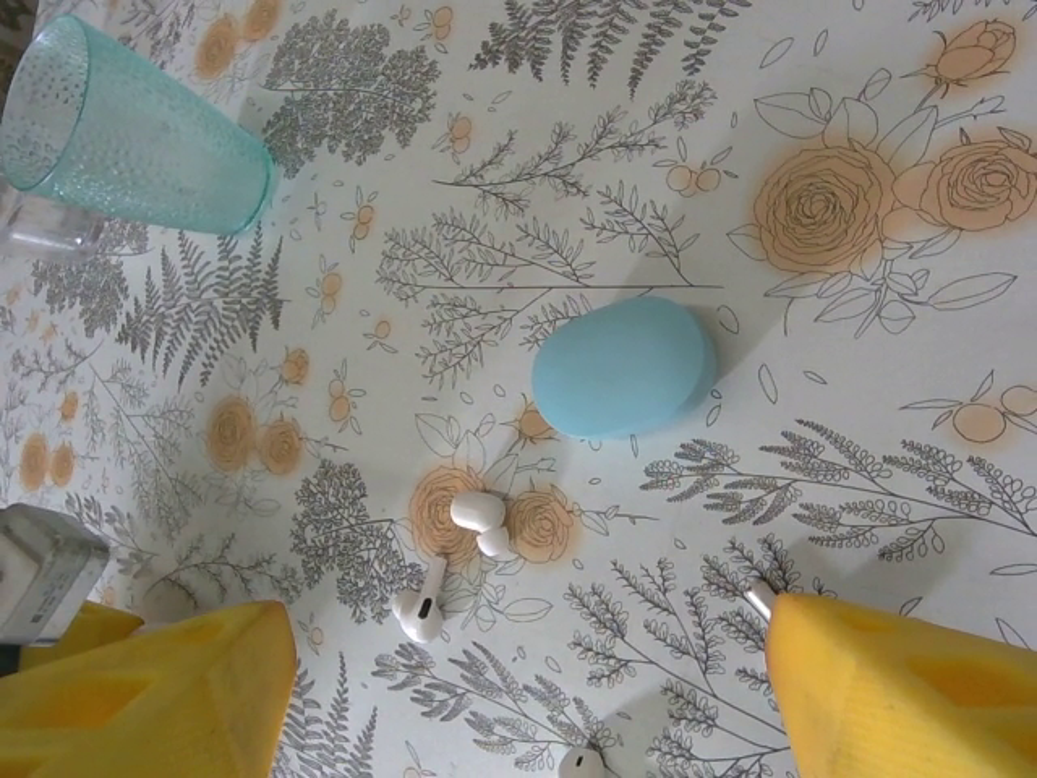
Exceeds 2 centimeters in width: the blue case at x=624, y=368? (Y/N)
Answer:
Y
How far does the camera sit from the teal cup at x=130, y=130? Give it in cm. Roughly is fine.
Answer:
26 centimeters
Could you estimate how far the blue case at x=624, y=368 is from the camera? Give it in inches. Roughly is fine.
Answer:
8 inches
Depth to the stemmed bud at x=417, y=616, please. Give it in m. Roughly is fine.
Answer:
0.24 meters
